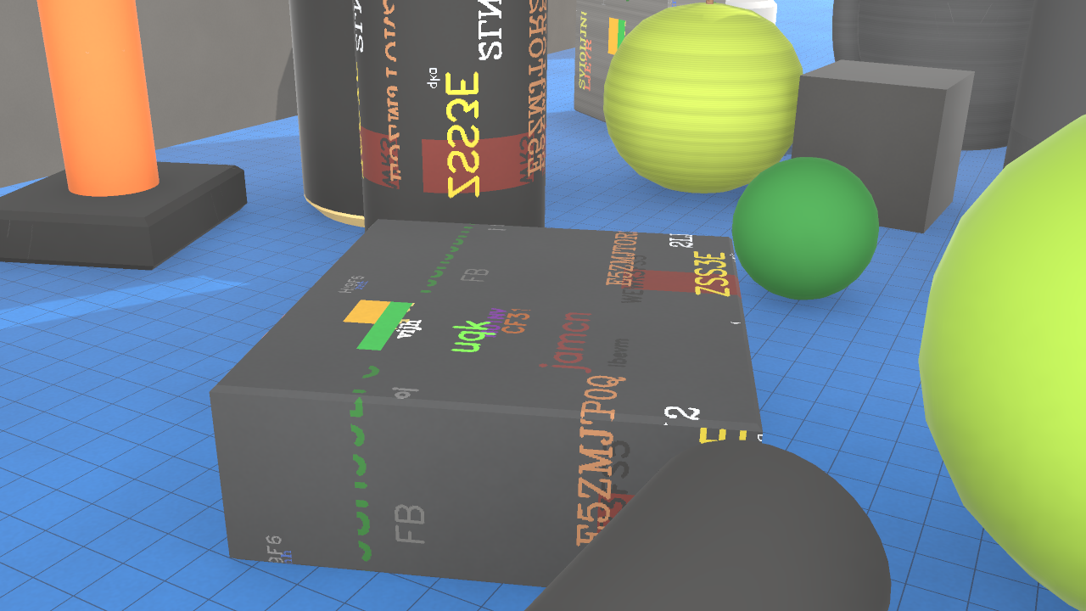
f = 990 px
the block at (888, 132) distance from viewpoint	31 cm
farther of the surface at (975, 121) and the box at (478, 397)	the surface at (975, 121)
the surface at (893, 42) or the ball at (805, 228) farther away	the surface at (893, 42)
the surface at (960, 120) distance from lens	33 cm
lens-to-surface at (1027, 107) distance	26 cm
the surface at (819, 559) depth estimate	11 cm
